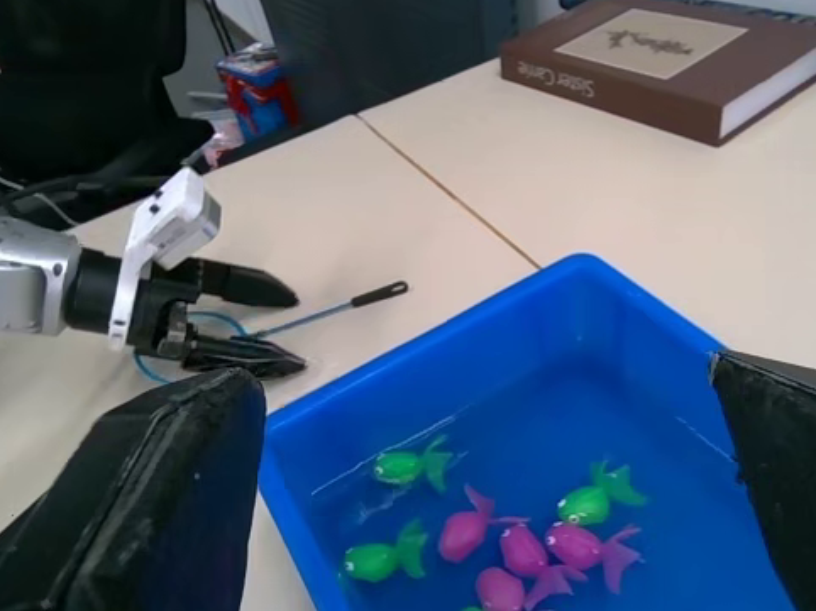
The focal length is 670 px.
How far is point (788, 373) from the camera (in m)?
0.08
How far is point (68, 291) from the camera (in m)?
0.37
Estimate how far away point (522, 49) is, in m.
0.68
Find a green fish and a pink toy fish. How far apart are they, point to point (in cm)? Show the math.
Green fish: at (584, 505), depth ≈ 29.3 cm
Pink toy fish: at (523, 554), depth ≈ 27.9 cm
Offset in the image plane ≈ 3.3 cm
Depth offset = 29.3 - 27.9 = 1.4 cm
Straight-line distance = √(offset in the image plane² + depth offset²) = √(3.3² + 1.4²) = 3.6 cm
